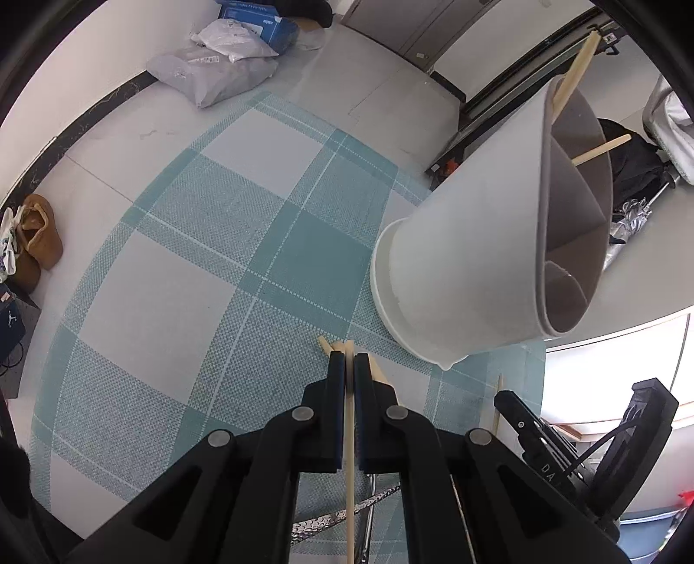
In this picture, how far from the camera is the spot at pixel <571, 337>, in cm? About 32.0 cm.
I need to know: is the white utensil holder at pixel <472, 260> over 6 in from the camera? no
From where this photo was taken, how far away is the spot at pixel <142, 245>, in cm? I'd say 11.8 cm.
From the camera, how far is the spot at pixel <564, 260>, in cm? It's about 13.4 cm away.
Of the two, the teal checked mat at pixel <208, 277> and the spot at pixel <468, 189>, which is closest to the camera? the spot at pixel <468, 189>
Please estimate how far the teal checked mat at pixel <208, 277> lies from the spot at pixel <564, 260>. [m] Looks like 0.222 m.
